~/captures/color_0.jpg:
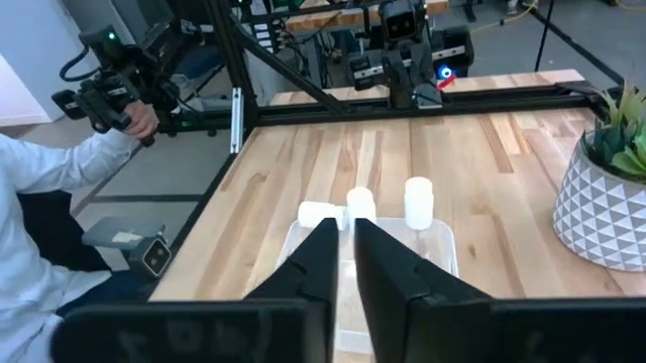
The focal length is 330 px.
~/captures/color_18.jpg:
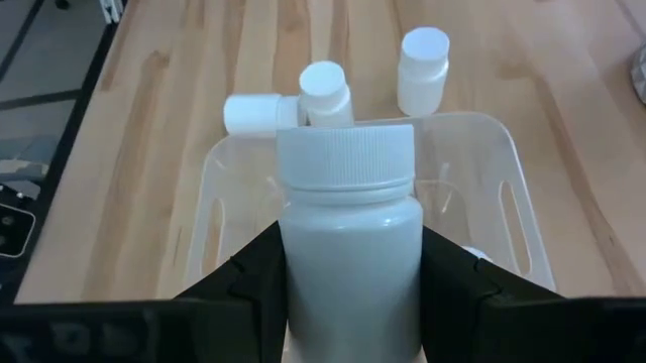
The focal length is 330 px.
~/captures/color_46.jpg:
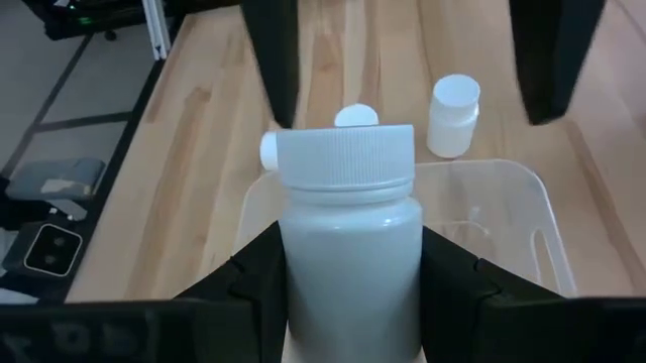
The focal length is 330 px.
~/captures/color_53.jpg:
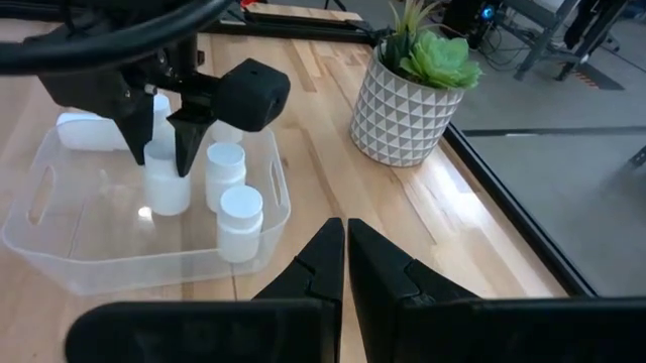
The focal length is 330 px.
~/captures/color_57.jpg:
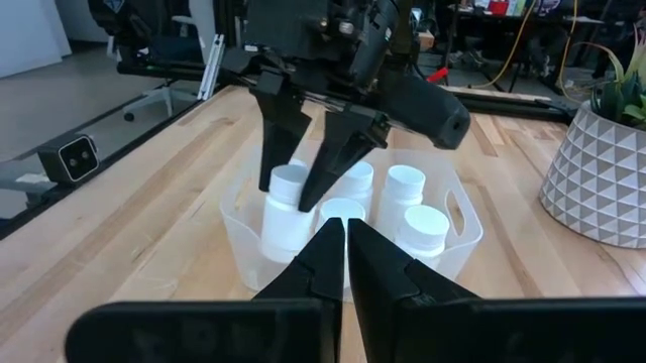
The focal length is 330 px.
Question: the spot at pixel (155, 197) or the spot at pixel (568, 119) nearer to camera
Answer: the spot at pixel (155, 197)

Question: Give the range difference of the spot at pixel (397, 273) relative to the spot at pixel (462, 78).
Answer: -3.637 metres

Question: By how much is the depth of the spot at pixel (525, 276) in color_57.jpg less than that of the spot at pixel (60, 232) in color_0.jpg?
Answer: 0.618 metres

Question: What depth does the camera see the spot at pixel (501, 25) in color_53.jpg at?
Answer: 3.364 metres

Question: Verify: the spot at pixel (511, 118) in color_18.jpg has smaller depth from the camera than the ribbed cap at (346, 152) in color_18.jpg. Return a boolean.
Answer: false

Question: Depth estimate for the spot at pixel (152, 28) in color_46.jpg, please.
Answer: 0.499 metres

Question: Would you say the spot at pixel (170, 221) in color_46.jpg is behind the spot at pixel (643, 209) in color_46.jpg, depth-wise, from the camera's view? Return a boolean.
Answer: true

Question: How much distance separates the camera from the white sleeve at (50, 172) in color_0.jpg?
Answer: 0.700 metres

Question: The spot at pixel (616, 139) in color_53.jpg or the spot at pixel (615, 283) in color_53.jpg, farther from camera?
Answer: the spot at pixel (616, 139) in color_53.jpg

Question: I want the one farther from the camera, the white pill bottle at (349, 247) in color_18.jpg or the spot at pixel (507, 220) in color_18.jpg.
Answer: the spot at pixel (507, 220) in color_18.jpg

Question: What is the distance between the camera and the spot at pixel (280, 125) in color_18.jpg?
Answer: 0.297 metres

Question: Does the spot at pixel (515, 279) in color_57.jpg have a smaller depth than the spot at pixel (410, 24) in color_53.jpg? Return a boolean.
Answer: true

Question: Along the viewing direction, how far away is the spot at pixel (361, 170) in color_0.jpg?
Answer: 0.619 metres

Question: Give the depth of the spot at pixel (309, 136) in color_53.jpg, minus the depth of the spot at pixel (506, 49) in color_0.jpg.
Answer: -2.476 metres

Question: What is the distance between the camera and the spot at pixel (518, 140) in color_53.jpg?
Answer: 2.315 metres

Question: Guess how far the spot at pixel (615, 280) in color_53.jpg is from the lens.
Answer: 1.612 metres

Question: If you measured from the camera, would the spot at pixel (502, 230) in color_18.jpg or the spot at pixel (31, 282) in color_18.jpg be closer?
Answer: the spot at pixel (502, 230) in color_18.jpg

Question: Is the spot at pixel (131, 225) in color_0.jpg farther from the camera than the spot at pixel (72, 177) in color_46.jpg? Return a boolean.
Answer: true

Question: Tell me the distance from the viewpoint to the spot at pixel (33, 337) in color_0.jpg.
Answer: 0.616 metres

